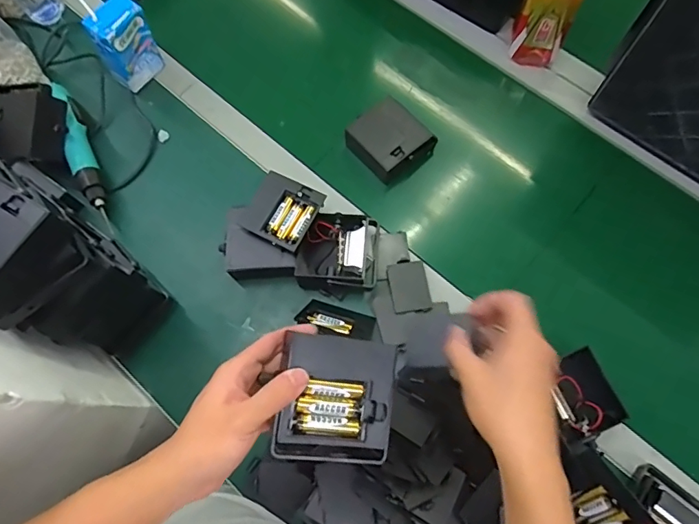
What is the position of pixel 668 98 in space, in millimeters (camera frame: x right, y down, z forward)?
(373, -191, 561)

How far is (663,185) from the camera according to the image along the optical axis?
68.9 centimetres

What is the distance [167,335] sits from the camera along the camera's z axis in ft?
1.906

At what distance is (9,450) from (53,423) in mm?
35

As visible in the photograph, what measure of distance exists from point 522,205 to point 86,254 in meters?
0.661

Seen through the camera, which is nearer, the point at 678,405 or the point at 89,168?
the point at 89,168

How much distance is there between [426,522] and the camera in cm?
48.0

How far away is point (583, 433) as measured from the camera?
20.24 inches

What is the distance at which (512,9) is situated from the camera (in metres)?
0.688

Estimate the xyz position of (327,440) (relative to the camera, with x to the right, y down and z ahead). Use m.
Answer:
(-0.017, 0.135, 0.362)

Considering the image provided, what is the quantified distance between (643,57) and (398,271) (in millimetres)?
366

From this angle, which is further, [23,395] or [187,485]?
[23,395]

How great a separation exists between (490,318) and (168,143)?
1.680 ft

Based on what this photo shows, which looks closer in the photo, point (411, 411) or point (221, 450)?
point (221, 450)

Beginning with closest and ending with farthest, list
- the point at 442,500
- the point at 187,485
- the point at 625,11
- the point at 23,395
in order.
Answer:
the point at 187,485 < the point at 23,395 < the point at 442,500 < the point at 625,11

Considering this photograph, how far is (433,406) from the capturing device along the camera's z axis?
50.5 centimetres

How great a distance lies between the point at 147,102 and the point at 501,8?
0.524 meters

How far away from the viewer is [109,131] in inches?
27.38

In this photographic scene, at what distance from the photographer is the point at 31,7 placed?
0.743 m

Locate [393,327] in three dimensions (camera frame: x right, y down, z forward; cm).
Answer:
(5.3, 7.9, 57.3)

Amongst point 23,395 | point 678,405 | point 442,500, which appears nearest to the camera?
point 23,395

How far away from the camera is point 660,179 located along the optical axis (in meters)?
0.683

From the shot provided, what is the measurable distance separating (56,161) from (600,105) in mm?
719
